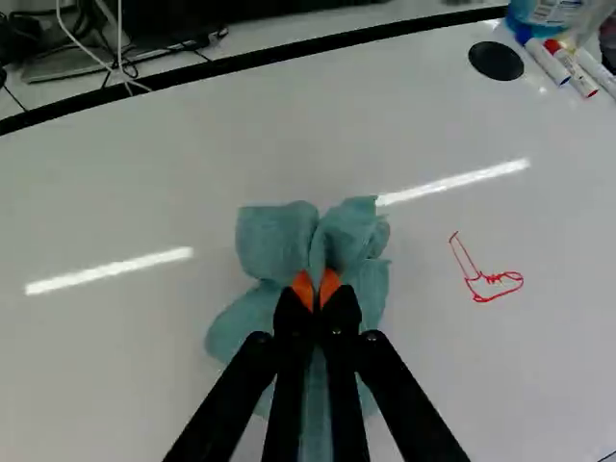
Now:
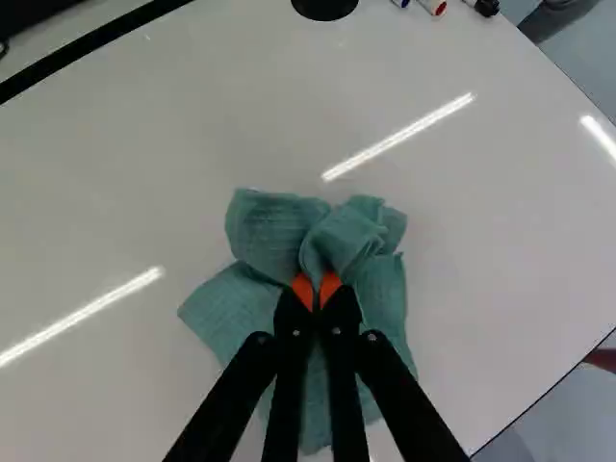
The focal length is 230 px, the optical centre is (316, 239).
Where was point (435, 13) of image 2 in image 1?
[587, 96]
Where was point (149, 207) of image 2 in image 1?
[343, 190]
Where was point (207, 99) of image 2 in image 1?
[396, 117]
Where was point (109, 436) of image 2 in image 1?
hidden
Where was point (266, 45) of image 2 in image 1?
[447, 87]
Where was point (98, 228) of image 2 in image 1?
[299, 196]
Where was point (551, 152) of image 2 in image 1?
out of view
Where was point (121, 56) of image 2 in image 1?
[327, 67]
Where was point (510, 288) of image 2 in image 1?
out of view
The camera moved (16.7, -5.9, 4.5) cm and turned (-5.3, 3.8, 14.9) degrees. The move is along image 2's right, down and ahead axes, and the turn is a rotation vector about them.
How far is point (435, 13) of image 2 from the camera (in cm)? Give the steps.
Match in image 1: (587, 96)
Lens distortion: too large to triangulate
Estimated depth: about 28.6 cm
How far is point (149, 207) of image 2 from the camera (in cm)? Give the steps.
Match in image 1: (343, 190)
Lens distortion: small
Without the rotation = (343, 190) rotated by (5.3, -3.8, -14.9) degrees = (312, 164)
Shift in x = 312 - 149 = 163 px
Pixels from centre = 312 - 316 = -4 px
Depth = (focal length * move right - pixels from centre * move ahead) / shift = (230 * 16.7 - (-4) * 4.5) / 163 = (3841 - (-18)) / 163 = 3859 / 163 = 23.7 cm
